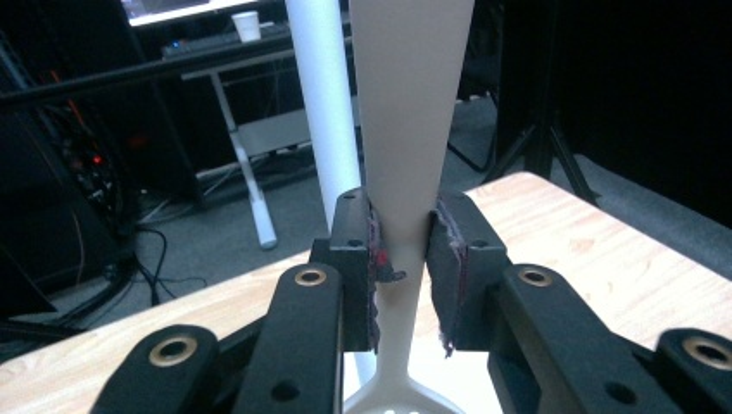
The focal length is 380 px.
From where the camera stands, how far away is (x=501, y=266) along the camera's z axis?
0.078m

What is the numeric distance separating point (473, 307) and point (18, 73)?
1775mm

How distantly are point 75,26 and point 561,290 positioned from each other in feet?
6.191

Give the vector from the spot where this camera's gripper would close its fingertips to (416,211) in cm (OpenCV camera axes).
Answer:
(0.3, -0.6, -2.0)

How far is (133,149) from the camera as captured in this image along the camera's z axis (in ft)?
5.776

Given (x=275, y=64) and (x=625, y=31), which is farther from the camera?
(x=275, y=64)

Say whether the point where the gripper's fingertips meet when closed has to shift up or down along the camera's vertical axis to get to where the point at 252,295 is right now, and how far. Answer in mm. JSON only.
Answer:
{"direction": "down", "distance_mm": 108}

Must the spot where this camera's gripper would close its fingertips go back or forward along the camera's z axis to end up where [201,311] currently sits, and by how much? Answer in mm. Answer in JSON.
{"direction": "forward", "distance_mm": 363}

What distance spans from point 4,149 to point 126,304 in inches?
24.69

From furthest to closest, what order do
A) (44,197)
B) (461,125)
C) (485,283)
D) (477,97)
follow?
(477,97)
(461,125)
(44,197)
(485,283)

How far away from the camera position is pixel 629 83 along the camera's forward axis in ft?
4.203

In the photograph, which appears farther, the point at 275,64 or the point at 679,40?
the point at 275,64

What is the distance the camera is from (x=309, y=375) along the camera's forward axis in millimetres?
51

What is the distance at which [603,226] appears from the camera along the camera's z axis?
50.8cm

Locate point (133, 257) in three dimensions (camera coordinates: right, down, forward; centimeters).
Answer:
(-93.8, 20.4, 150.3)

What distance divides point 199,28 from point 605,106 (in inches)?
62.75

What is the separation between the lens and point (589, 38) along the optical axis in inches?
53.07

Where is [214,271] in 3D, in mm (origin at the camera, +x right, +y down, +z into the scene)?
(-582, 248, 1439)

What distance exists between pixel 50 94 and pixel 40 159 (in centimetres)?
51.6

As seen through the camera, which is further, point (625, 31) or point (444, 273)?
point (625, 31)

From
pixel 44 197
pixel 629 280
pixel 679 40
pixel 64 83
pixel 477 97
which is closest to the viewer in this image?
pixel 629 280

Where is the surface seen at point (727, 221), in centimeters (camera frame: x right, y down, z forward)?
(116.1, 4.6, 119.6)

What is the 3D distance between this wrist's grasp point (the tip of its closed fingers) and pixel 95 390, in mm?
460

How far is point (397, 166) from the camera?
0.083 m

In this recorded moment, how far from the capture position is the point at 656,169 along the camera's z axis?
1.299m

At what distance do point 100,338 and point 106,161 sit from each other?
1556 mm

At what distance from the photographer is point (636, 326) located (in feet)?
1.246
